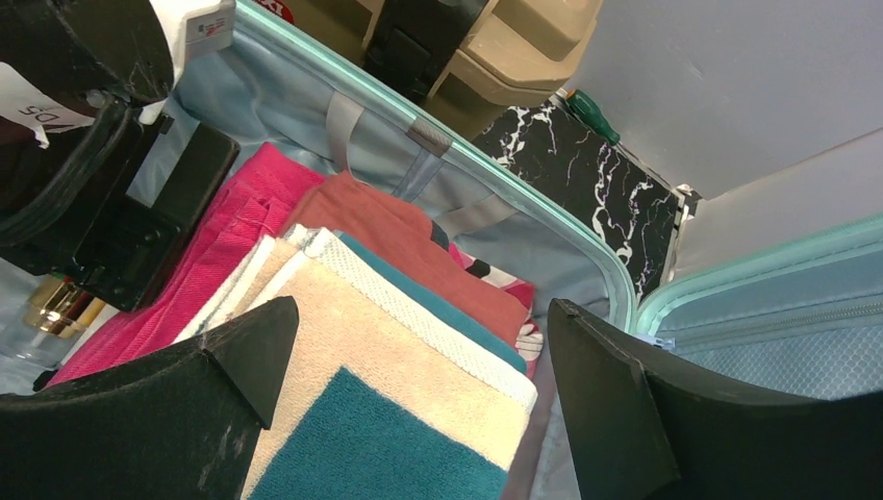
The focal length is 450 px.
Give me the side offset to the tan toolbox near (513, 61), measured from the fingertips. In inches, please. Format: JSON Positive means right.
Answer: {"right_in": 2.1}
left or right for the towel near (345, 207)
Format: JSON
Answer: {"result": "left"}
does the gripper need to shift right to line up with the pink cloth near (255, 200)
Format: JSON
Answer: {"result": false}
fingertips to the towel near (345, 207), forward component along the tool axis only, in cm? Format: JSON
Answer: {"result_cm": 12.6}
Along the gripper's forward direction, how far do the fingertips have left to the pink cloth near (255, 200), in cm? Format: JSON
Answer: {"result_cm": 12.4}
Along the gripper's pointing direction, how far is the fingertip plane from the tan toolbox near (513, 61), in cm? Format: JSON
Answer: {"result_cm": 18.4}
